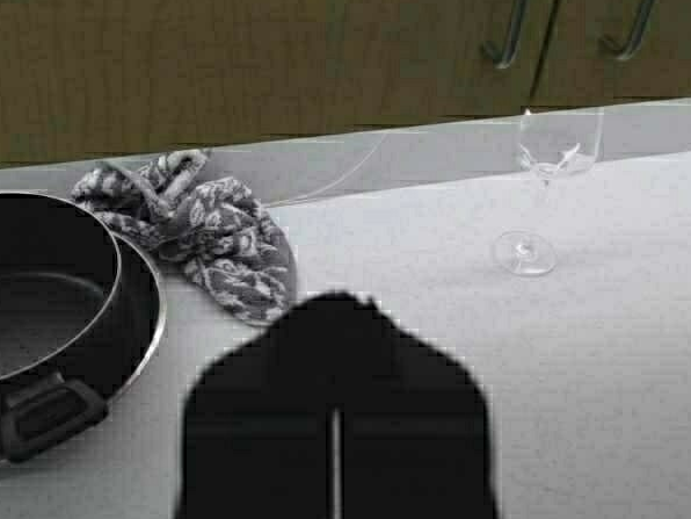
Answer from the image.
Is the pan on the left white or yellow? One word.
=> Black
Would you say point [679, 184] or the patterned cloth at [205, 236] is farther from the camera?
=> point [679, 184]
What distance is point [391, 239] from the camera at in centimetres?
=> 85.8
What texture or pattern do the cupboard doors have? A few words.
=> Brown wood grain
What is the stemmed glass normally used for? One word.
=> Drinking
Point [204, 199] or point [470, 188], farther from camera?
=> point [470, 188]
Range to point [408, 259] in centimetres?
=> 83.5
